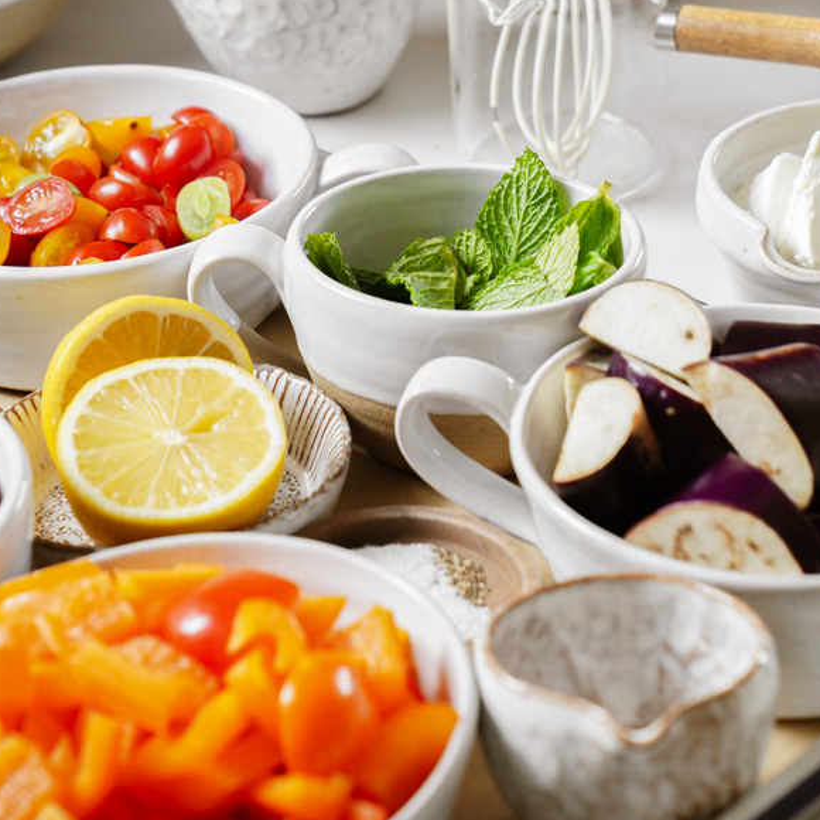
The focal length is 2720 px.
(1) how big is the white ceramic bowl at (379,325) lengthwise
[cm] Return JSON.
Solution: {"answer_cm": 17}
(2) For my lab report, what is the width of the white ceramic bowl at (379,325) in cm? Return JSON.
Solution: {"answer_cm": 10}
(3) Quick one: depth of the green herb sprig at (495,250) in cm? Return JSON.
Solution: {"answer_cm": 103}
